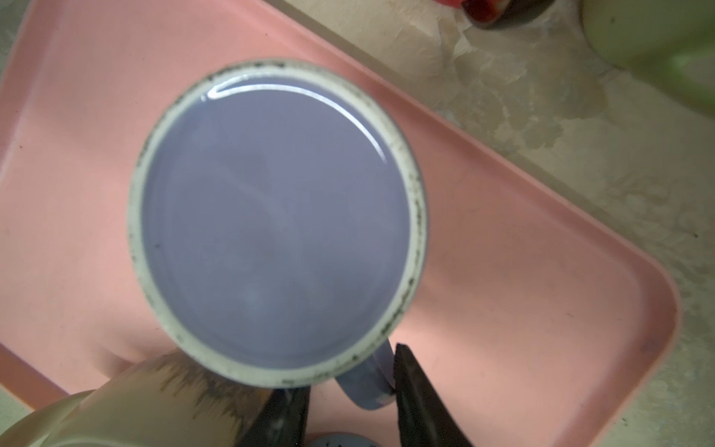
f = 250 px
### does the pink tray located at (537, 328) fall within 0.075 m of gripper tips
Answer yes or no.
no

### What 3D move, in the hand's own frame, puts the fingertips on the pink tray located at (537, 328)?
0.105 m right / 0.027 m down / 0.038 m forward

